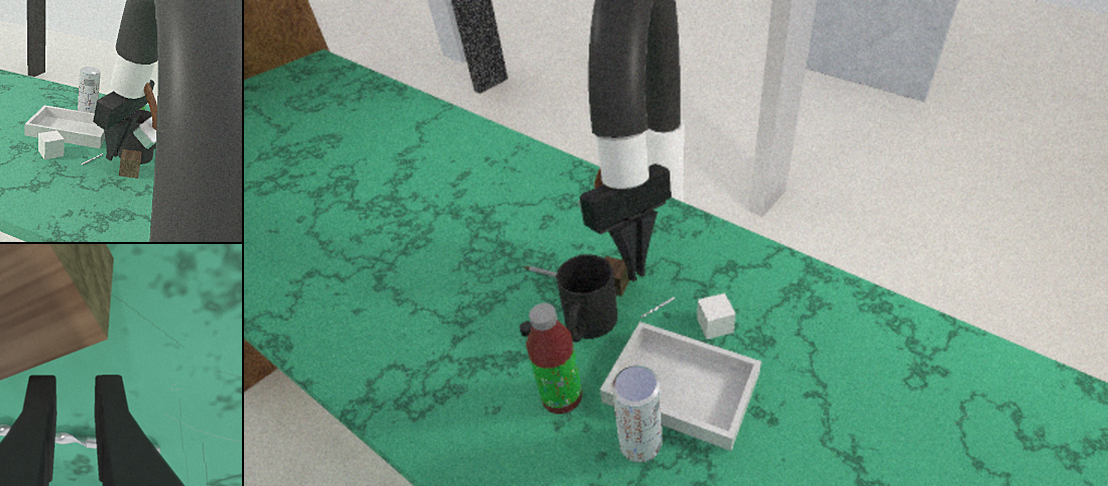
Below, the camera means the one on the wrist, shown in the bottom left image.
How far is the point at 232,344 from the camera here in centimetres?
14.1

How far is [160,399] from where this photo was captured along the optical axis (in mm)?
157

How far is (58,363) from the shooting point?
0.15 metres

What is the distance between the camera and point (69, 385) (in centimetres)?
15.3

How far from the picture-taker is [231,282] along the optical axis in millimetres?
126

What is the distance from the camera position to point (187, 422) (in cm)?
16.4

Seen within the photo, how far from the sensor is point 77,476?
0.19m

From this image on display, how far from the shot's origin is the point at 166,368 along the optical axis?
14.8cm

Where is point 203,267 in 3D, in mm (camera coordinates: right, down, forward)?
(24, -28, 124)

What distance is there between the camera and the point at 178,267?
12.4 centimetres
